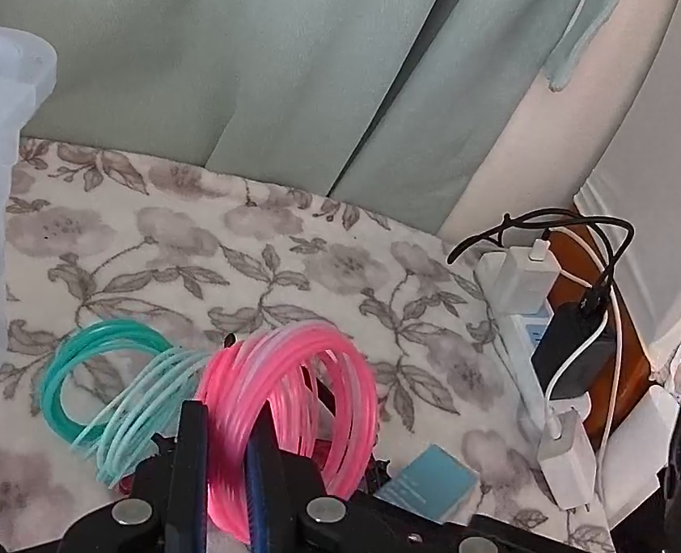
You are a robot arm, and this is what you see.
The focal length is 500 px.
* **distance camera to the spot at pixel 205,302:** 30 cm
* **the spot at pixel 302,50/the spot at pixel 347,233 closer to camera:** The spot at pixel 302,50
* **the spot at pixel 349,531 camera depth:** 7 cm
* **depth of the spot at pixel 468,199:** 48 cm
* **direct distance the spot at pixel 302,50–the spot at pixel 537,186:** 28 cm
